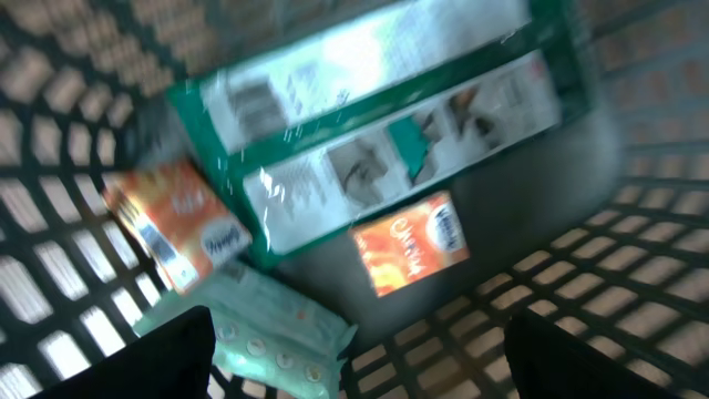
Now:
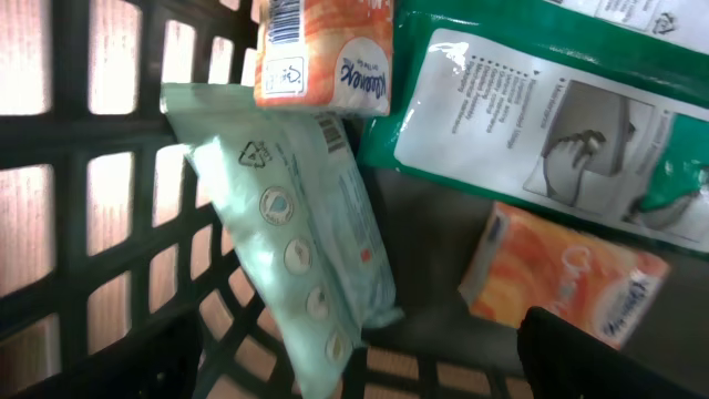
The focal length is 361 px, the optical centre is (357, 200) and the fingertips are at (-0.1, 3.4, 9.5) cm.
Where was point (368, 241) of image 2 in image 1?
[297, 306]
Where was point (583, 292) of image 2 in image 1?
[418, 239]
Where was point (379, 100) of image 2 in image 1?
[240, 240]
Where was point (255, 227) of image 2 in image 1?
[224, 351]
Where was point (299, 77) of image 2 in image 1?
[189, 271]
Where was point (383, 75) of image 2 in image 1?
[233, 228]
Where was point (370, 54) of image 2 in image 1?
[216, 227]
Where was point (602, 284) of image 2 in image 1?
[423, 228]
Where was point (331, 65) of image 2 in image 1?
[200, 252]
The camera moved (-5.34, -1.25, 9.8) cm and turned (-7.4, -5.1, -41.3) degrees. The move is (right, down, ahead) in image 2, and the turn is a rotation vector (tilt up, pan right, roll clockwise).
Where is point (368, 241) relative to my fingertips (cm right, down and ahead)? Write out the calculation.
Match in image 1: (297, 306)
Lens distortion: small
With the camera's turn undone = (297, 306) rotated by (7.4, 5.1, 41.3) degrees = (291, 207)
Shift in x = 291 − 368 = -77 px
Pixels from centre = 291 − 357 = -66 px
Depth = (focal length × move right − pixels from centre × move ahead) ÷ shift = (361 × (-5.34) − (-66) × 9.8) ÷ (-77) = (-1927.74 − (-646.8)) ÷ (-77) = -1280.94 ÷ (-77) = 16.6 cm
Right of the camera = (x − centre x) × depth ÷ focal length = (368 − 357) × 16.6 ÷ 361 = 0.5 cm
Down from the camera = (y − centre y) × depth ÷ focal length = (241 − 200) × 16.6 ÷ 361 = 1.9 cm
From the fingertips = (right, down, depth) − fingertips = (0.5, 1.9, 16.6) − (-0.1, 3.4, 9.5) = (0.6, -1.5, 7.1) cm
Is that point where the fingertips would close? no
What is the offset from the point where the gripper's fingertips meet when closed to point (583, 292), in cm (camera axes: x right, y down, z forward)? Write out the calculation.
Match in image 1: (418, 239)
Lens distortion: small
With the camera's turn undone = (418, 239) rotated by (7.4, 5.1, 41.3) degrees = (423, 238)
Shift in x = 423 − 583 = -160 px
Pixels from centre = 423 − 357 = 66 px
Depth = (focal length × move right − pixels from centre × move ahead) ÷ shift = (361 × (-5.34) − 66 × 9.8) ÷ (-160) = (-1927.74 − 646.8) ÷ (-160) = -2574.54 ÷ (-160) = 16.1 cm
Right of the camera ≈ 10.2 cm
Down from the camera ≈ 4.2 cm
From the fingertips = (right, down, depth) − fingertips = (10.2, 4.2, 16.1) − (-0.1, 3.4, 9.5) = (10.3, 0.8, 6.6) cm
Is that point where the fingertips would close? no
